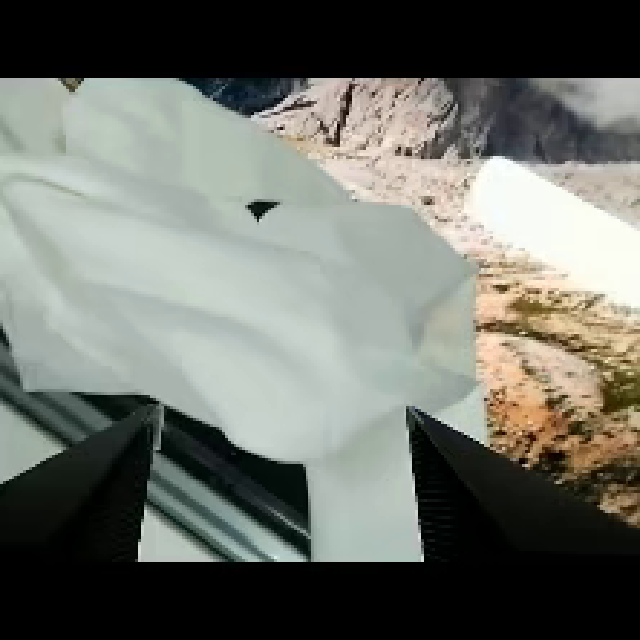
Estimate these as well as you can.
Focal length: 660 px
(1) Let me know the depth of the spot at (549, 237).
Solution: 0.557 metres
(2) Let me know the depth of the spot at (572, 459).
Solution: 0.522 metres
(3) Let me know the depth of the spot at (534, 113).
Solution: 0.578 metres
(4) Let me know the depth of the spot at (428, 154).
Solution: 0.581 metres
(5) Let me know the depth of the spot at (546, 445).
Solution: 0.525 metres
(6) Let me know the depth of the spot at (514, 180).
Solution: 0.569 metres
